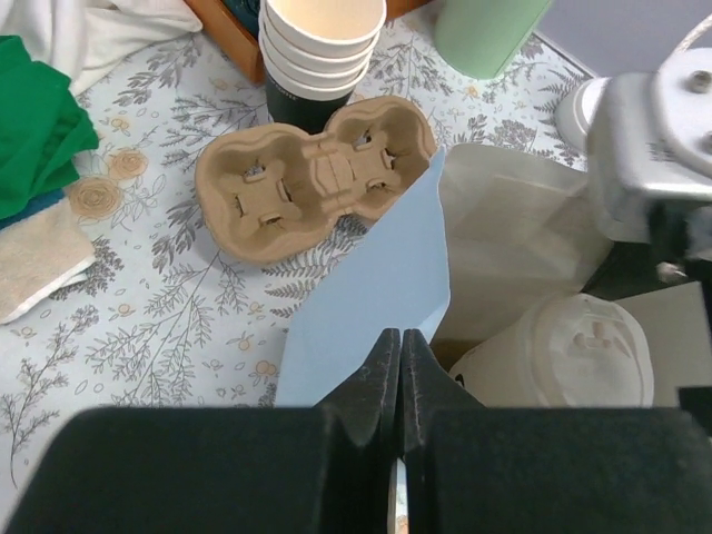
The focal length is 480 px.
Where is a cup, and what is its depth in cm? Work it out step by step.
Location: (332, 28)
Endpoints: (276, 28), (379, 28)
Size in the image = 379 - 276 = 103 px
Actual size ≈ 7.3 cm
Depth = focal length × actual size / size in the image = 480 × 7.3 / 103 = 34.0 cm
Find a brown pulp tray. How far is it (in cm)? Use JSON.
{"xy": [335, 172], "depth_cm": 40.9}
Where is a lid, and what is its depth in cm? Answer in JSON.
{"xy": [591, 364], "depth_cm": 25.3}
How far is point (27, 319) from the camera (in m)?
0.35
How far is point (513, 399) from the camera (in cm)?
26.0
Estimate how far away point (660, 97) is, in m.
0.12
